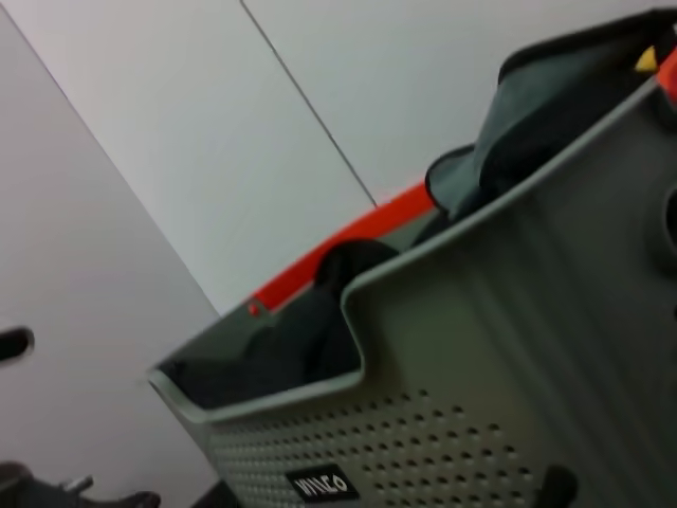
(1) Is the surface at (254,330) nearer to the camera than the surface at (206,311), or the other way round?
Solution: surface at (254,330)
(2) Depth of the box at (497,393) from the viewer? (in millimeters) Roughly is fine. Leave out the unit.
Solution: 232
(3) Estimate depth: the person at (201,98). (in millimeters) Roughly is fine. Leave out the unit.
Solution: not in view
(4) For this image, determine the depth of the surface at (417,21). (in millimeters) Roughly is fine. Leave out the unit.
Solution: 472
